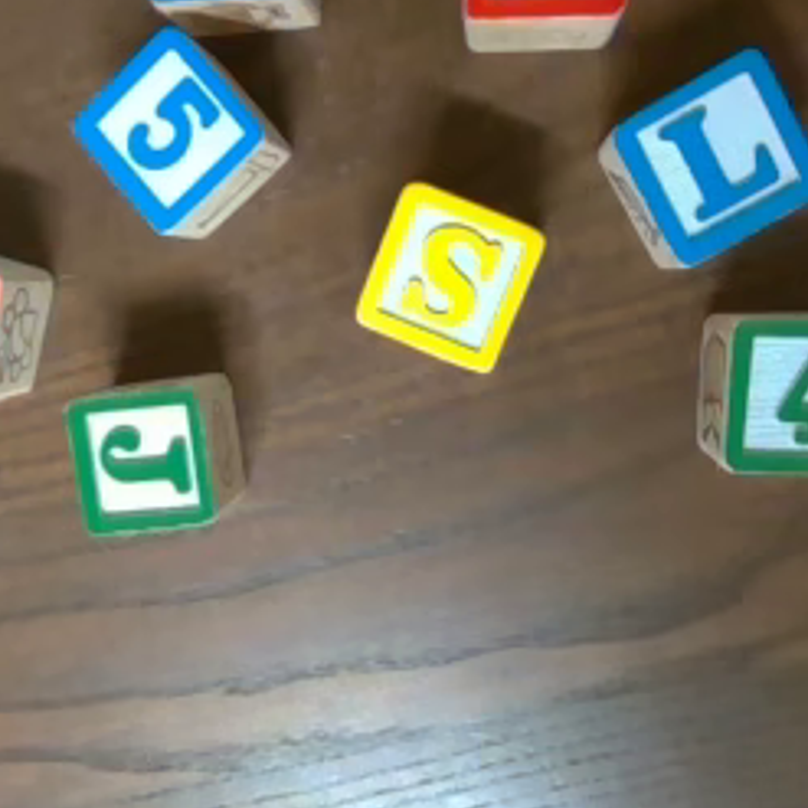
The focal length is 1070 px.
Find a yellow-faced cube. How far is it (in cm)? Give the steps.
Pixel: (459, 256)
Edges: (420, 347), (478, 208)
Size in the image = sqrt((478 - 420)**2 + (347 - 208)**2) = 151 px
Actual size ~ 2.9 cm
Depth = focal length * actual size / size in the image = 1070 * 2.9 / 151 = 20.5 cm
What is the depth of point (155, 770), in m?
0.28
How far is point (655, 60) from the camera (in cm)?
22.3
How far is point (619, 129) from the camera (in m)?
0.20
